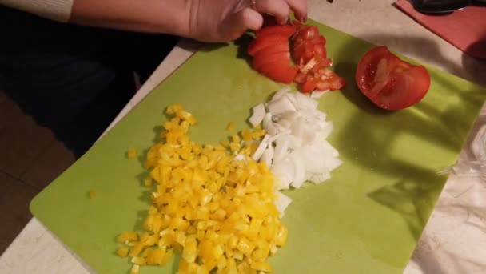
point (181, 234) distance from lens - 0.568 m
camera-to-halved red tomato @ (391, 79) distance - 0.644 m
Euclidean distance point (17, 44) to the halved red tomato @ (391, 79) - 0.363 m
